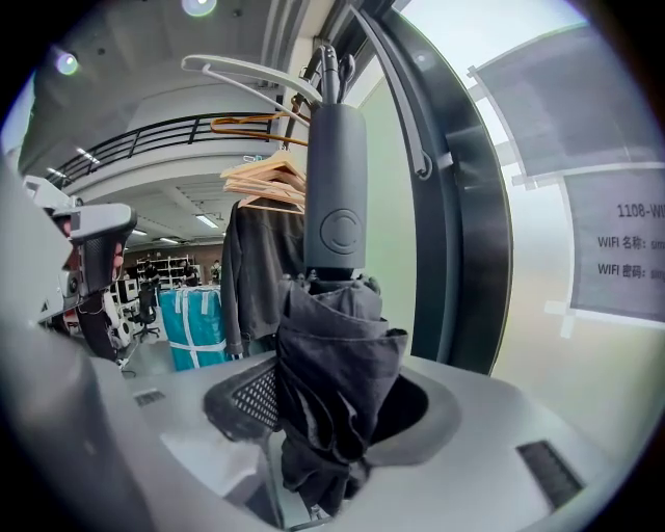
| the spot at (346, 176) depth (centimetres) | 8.1 |
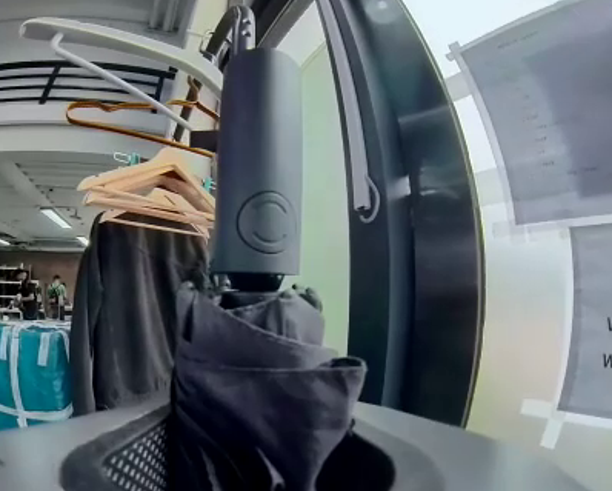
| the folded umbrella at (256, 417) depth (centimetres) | 6.1 |
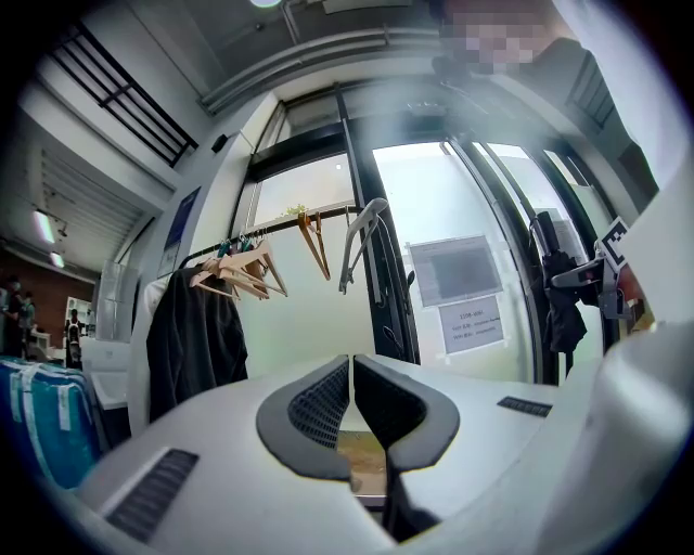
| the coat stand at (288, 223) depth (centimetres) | 54.1 |
